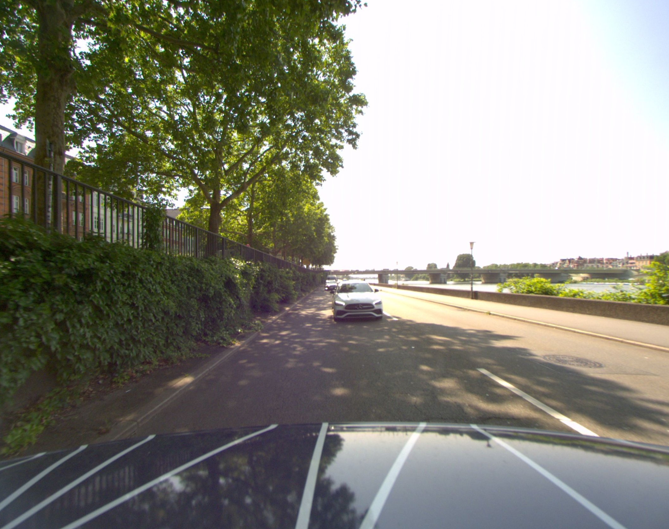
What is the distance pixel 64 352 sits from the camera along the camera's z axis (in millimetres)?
3204

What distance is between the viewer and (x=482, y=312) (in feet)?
44.8

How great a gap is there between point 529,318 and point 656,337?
3.79 m

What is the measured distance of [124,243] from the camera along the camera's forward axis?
197 inches

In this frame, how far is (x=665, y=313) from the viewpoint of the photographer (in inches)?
345

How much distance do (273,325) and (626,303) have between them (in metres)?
13.1

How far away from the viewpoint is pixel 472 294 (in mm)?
20021

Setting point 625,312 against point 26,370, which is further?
point 625,312

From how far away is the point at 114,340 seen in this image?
409 centimetres

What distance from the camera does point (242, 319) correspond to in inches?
370

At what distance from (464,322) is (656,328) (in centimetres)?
524

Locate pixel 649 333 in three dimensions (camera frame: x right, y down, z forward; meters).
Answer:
(8.94, 1.97, 8.42)

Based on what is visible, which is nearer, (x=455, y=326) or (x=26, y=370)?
(x=26, y=370)

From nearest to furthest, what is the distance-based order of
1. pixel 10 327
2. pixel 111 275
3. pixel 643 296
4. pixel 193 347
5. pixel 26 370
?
pixel 10 327 → pixel 26 370 → pixel 111 275 → pixel 193 347 → pixel 643 296

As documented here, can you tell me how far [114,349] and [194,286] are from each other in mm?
2286

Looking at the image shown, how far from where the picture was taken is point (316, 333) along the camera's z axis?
8.87 metres

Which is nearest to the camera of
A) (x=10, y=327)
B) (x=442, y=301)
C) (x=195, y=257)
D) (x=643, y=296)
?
(x=10, y=327)

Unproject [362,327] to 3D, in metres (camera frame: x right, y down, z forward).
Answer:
(0.92, 2.14, 9.61)

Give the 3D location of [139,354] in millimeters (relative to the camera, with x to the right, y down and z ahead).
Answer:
(-3142, 1441, 4455)

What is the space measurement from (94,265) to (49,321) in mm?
852

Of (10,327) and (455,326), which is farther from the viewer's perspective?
(455,326)

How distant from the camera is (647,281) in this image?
31.0 feet

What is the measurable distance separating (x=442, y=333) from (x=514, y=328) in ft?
9.42
